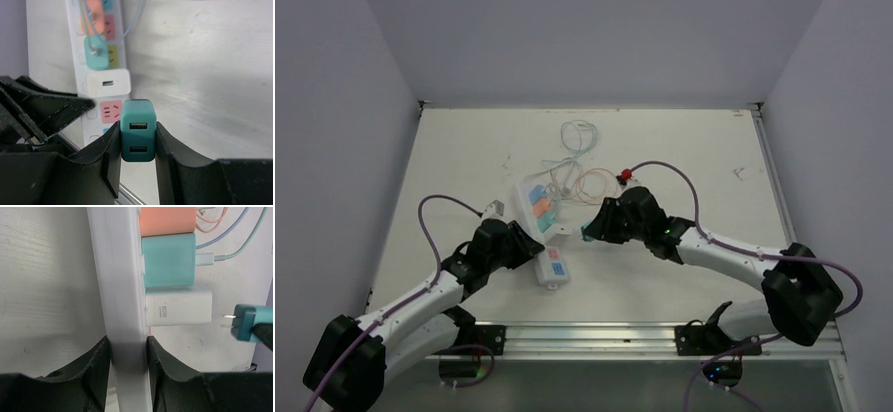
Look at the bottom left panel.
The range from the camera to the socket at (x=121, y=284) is 112 mm.
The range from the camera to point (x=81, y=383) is 61 mm.
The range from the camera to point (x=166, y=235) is 126 mm.
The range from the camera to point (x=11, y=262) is 122 mm.
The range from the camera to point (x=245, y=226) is 370 mm.
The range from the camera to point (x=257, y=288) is 512 mm.
